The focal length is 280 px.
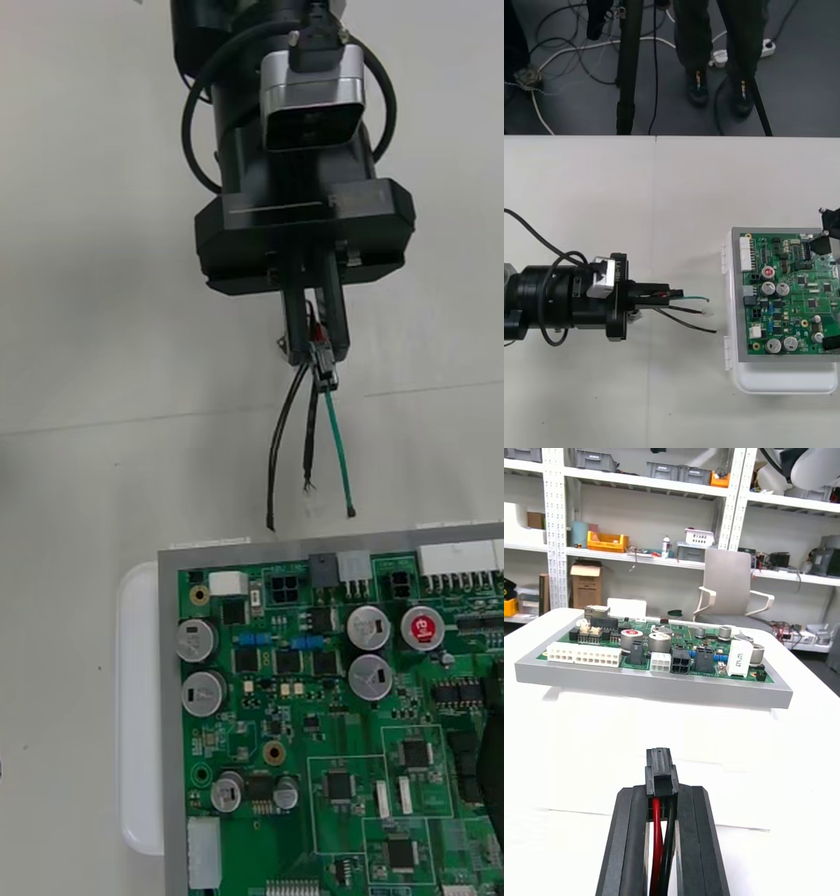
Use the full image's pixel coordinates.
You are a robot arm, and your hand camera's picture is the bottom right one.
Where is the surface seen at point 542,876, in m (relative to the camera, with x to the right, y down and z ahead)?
(-0.091, 0.148, 0.195)

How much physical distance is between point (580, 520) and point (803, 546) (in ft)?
7.429

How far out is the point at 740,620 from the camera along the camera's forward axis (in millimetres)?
2126

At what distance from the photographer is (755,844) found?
9.24 inches

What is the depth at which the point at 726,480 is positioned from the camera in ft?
7.252

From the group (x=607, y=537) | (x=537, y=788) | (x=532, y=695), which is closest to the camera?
(x=537, y=788)

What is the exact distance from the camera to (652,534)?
2.720 meters

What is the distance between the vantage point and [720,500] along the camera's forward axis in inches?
94.88

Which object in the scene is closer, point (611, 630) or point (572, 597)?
point (611, 630)

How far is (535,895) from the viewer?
18.5 centimetres

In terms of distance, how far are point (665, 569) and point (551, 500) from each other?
112.9cm

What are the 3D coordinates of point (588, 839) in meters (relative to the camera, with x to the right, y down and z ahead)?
(-0.066, 0.138, 0.222)

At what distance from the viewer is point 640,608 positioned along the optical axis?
8.262 ft

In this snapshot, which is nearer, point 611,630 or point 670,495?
point 611,630

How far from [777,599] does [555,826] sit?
3.121 meters

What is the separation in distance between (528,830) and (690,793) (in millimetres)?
195

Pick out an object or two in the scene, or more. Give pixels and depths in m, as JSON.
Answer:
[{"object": "harness", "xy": [659, 774], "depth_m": 0.104}]

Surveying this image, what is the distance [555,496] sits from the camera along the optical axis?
212.8 centimetres
